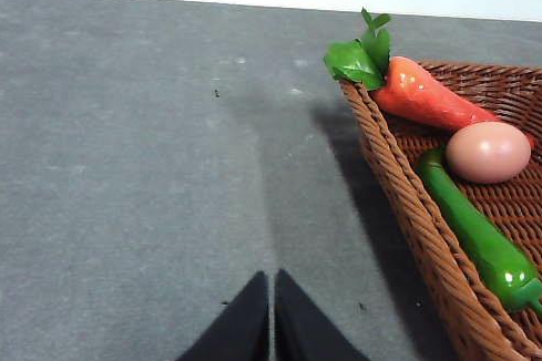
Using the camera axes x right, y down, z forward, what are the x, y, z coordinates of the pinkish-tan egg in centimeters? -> (14.7, -0.7, 34.6)
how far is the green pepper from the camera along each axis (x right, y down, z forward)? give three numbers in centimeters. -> (11.1, 3.9, 27.0)
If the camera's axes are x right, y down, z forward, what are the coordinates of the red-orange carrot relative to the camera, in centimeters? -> (11.7, -4.9, 37.4)
